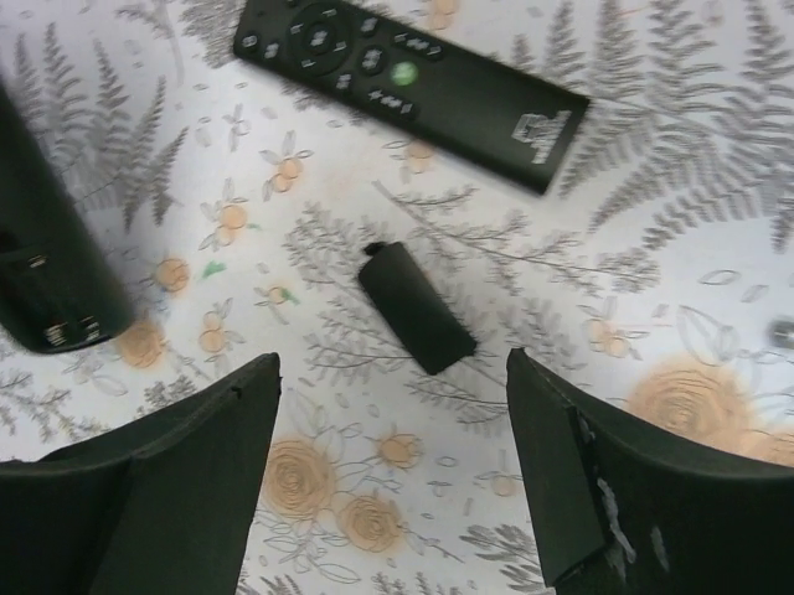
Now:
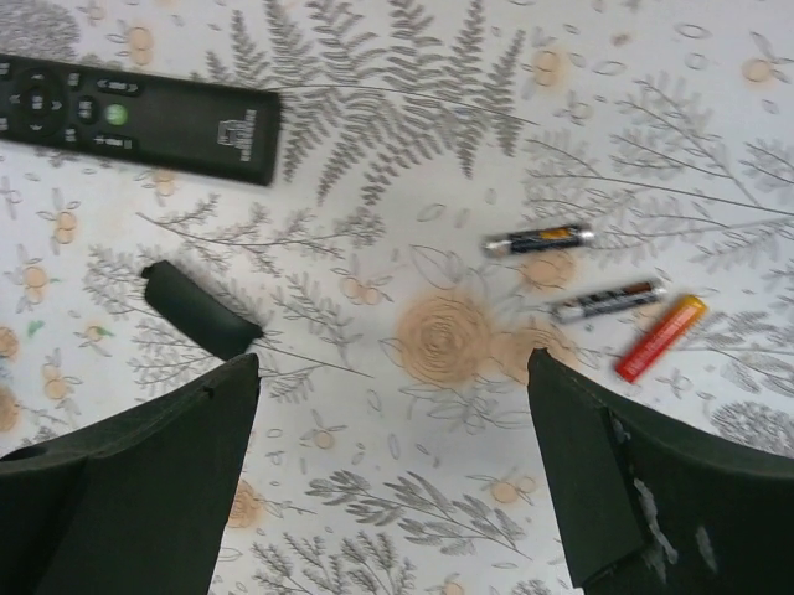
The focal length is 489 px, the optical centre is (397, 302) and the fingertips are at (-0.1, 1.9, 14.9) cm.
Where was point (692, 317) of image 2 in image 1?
out of view
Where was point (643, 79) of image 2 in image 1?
out of view
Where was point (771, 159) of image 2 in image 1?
out of view
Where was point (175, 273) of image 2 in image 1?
[407, 260]
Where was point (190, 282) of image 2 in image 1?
[421, 274]
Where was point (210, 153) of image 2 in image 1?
[496, 143]
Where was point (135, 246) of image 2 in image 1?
[359, 216]
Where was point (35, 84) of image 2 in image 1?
[321, 19]
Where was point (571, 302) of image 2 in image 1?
out of view
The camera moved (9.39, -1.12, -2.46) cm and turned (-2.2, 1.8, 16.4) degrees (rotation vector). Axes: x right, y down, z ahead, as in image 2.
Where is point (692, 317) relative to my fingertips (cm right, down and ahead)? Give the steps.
In image 1: out of view, so can't triangulate
Depth by eye ≈ 19.3 cm
Right of the camera ≈ 11.8 cm
Down from the camera ≈ 0.6 cm
From the fingertips = (right, down, depth) - fingertips = (11.8, 0.6, 19.3) - (-0.1, 1.9, 14.9) = (11.9, -1.3, 4.4) cm
Would the fingertips close on that exact spot? no
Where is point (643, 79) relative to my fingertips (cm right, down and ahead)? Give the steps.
In image 1: out of view, so can't triangulate
Depth by eye ≈ 19.0 cm
Right of the camera ≈ 9.7 cm
Down from the camera ≈ -8.8 cm
From the fingertips = (right, down, depth) - fingertips = (9.7, -8.8, 19.0) - (-0.1, 1.9, 14.9) = (9.8, -10.7, 4.1) cm
Would the fingertips close on that exact spot? no
